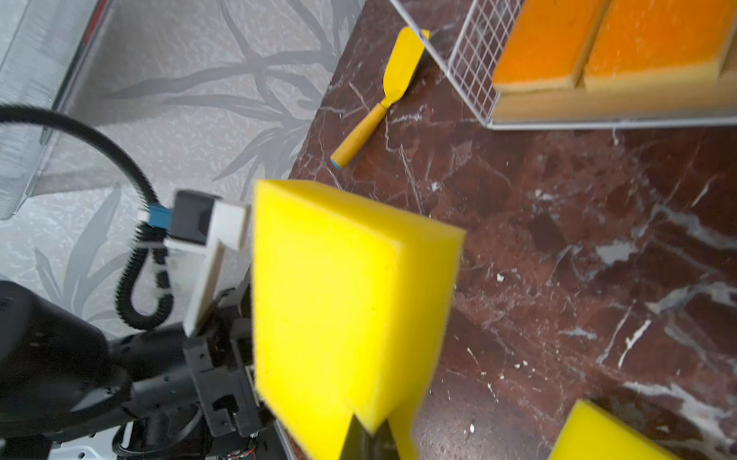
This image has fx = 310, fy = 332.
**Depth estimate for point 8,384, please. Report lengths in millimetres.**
around 141 millimetres

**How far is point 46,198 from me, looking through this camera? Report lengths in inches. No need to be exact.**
around 20 inches

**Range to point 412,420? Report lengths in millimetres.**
around 88 millimetres

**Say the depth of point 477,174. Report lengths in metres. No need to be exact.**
around 0.31 metres

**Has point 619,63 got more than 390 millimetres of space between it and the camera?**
nope

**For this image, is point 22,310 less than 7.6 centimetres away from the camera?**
nope

